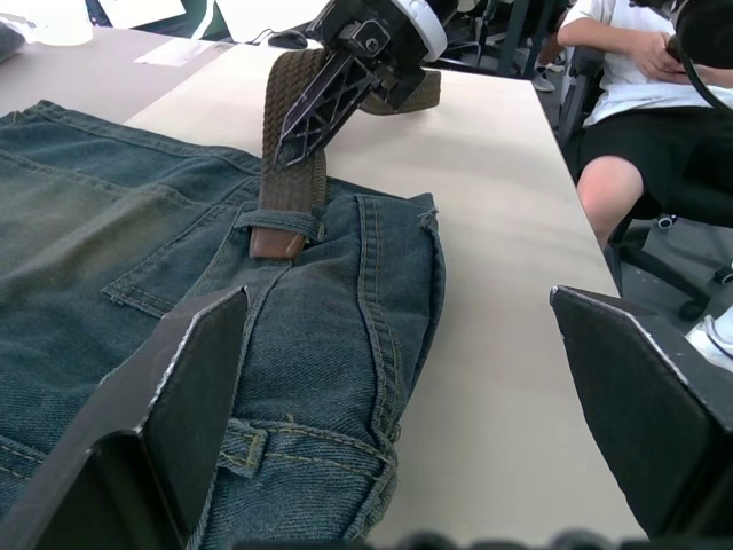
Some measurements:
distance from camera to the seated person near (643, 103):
109.5 cm.
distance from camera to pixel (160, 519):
6.4 cm.
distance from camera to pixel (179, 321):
7.6 cm.
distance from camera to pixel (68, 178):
30.0 cm.
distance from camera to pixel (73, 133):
34.9 cm.
